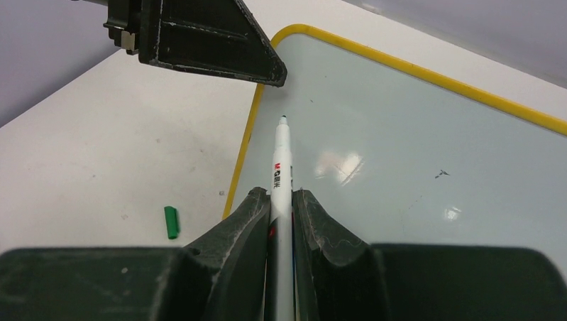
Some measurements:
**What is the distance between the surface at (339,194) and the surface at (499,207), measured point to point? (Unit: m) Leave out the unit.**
0.095

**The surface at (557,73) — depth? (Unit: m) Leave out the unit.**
0.498

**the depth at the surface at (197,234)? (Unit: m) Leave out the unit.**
0.383

